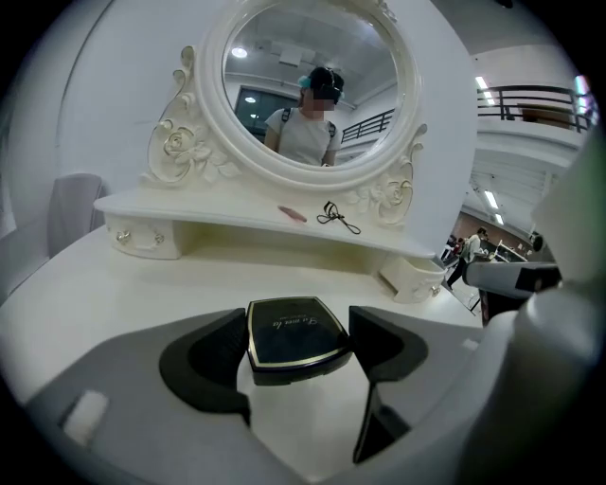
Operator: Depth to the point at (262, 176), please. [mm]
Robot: 259 mm
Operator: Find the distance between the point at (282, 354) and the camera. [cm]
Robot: 7.4 cm
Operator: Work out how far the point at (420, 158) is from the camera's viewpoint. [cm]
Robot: 33.7 cm
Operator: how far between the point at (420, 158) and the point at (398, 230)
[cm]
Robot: 25.0 cm
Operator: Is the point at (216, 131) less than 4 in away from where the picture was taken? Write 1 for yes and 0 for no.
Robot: 0
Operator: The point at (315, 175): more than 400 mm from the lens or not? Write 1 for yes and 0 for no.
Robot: 0
